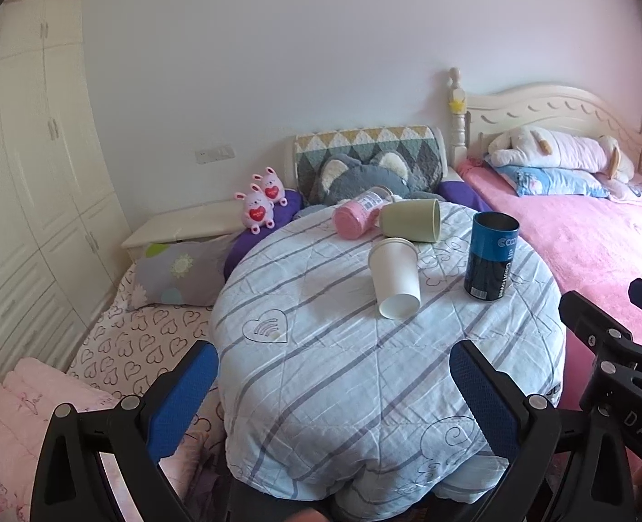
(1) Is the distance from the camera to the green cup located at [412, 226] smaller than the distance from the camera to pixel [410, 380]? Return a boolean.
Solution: false
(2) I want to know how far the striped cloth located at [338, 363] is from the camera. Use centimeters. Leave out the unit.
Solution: 30.7
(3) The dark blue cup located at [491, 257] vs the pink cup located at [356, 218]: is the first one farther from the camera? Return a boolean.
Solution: false
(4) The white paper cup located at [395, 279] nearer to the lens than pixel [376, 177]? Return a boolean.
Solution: true
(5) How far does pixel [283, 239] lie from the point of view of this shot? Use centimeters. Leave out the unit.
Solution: 57.8
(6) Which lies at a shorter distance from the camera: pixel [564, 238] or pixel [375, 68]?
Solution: pixel [564, 238]
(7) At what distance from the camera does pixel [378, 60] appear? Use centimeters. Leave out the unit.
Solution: 110.0
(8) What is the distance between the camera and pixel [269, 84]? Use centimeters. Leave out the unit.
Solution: 123.3
